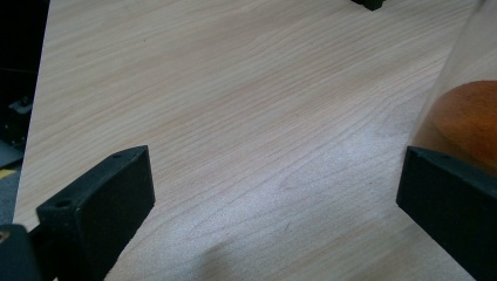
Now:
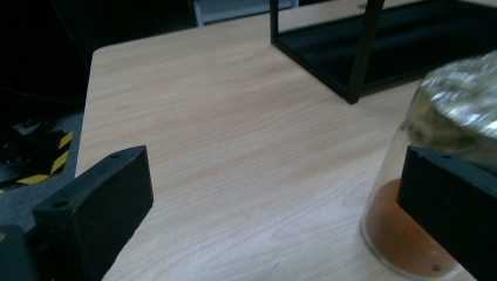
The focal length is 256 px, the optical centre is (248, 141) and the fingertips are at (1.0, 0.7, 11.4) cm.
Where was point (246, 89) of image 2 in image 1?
[235, 13]
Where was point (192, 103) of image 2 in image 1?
[169, 39]
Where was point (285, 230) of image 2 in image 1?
[297, 177]
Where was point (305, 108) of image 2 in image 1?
[312, 24]
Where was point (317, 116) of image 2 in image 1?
[328, 32]
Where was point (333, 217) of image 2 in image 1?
[363, 153]
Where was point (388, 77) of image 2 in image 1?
out of view
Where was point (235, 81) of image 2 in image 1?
[220, 6]
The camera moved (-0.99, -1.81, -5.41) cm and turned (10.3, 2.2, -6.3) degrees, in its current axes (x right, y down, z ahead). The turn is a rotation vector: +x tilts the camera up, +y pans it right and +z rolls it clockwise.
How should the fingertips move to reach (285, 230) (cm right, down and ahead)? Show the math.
In image 1: (297, 177)
Lens distortion: small
Without the rotation = (297, 177) rotated by (-10.3, -2.2, 6.3) degrees = (282, 230)
Disparity in x = 282 - 285 = -3 px, too small to triangulate
Depth ≈ 18.2 cm
Right of the camera = (x - centre x) * depth / focal length = (285 - 248) * 18.2 / 256 = 2.6 cm
Down from the camera = (y - centre y) * depth / focal length = (230 - 141) * 18.2 / 256 = 6.3 cm
Offset = (right, down, depth) - fingertips = (2.6, 6.3, 18.2) - (1.0, 0.7, 11.4) = (1.6, 5.6, 6.8) cm
Between the fingers? no
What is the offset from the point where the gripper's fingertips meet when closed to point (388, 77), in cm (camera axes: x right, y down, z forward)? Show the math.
In image 1: out of view, so can't triangulate
Depth ≈ 31.0 cm
Right of the camera ≈ 17.2 cm
Down from the camera ≈ -7.8 cm
Offset = (right, down, depth) - fingertips = (17.2, -7.8, 31.0) - (1.0, 0.7, 11.4) = (16.2, -8.5, 19.6) cm
Between the fingers? no
